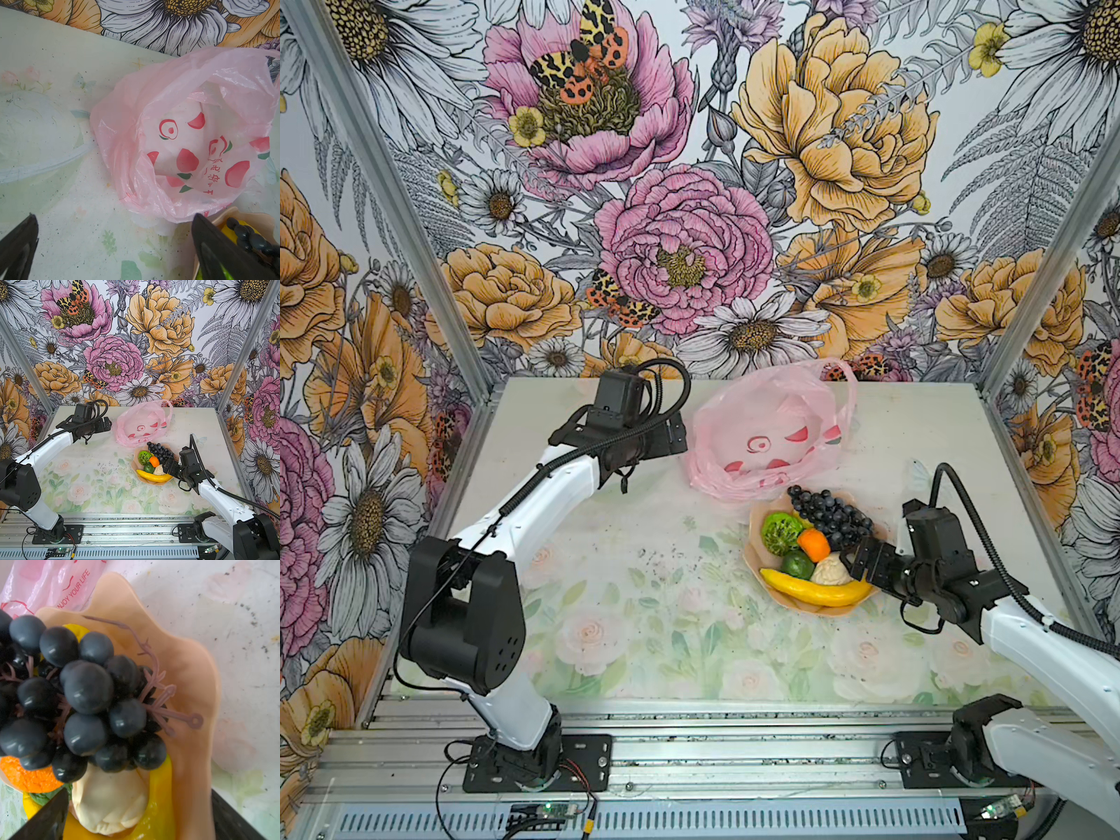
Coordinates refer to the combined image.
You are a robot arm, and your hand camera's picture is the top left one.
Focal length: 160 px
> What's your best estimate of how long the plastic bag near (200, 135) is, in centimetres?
32.3 centimetres
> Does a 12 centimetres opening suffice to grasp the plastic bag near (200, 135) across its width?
No
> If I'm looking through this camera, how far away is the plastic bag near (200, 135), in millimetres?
373 millimetres
